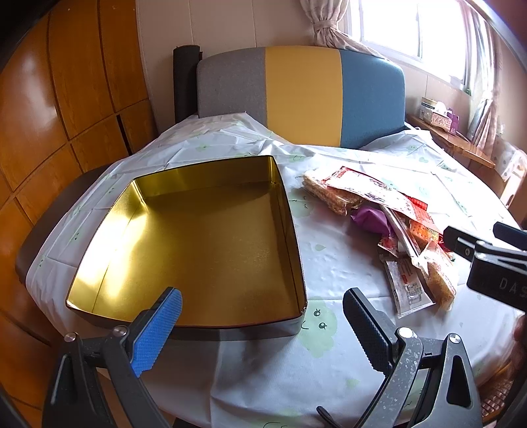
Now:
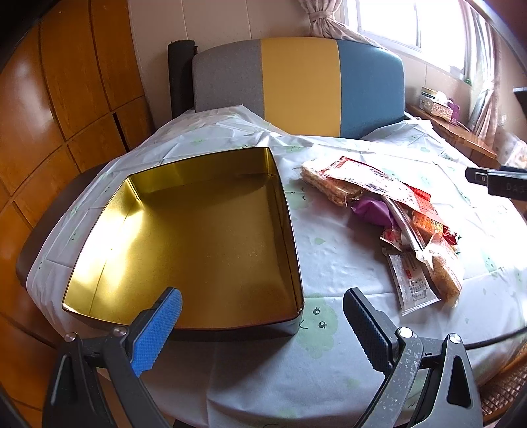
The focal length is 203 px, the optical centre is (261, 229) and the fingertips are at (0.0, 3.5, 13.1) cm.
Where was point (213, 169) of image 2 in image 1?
[217, 176]
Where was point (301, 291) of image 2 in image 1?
[304, 292]
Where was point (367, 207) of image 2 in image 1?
[366, 215]
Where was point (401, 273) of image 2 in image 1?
[397, 278]
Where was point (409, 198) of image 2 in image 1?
[406, 208]
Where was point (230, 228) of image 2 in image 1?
[235, 234]
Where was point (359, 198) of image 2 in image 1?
[358, 207]
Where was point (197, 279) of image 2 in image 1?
[202, 281]
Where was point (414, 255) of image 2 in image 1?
[410, 261]
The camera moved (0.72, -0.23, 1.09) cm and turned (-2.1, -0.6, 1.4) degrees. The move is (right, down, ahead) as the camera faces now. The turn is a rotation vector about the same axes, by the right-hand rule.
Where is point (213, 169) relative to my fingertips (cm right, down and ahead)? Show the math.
In image 1: (217, 176)
Lens distortion: small
With the camera's turn undone = (217, 176) rotated by (2.1, 0.6, -1.4) degrees = (217, 169)
Shift in x = 217 - 213 = 4 px, too small to triangulate
Depth by eye: about 33.3 cm
Right of the camera: about -8.4 cm
Down from the camera: about -10.5 cm
From the fingertips = (right, down, depth) - fingertips = (-8.4, -10.5, 33.3) - (0.0, 3.5, 13.1) = (-8.4, -14.0, 20.2) cm
Between the fingers? no
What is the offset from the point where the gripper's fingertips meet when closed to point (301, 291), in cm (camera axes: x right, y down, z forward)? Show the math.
In image 1: (304, 292)
Lens distortion: small
With the camera's turn undone = (304, 292) rotated by (2.1, 0.6, -1.4) degrees = (307, 283)
Shift in y = 283 - 291 = -8 px, too small to triangulate
Depth by eye: about 14.0 cm
Right of the camera = (x - centre x) * depth / focal length = (301 - 261) * 14.0 / 203 = 2.8 cm
Down from the camera = (y - centre y) * depth / focal length = (291 - 229) * 14.0 / 203 = 4.3 cm
From the fingertips = (right, down, depth) - fingertips = (2.8, 4.3, 14.0) - (0.0, 3.5, 13.1) = (2.8, 0.8, 0.9) cm
Between the fingers? maybe
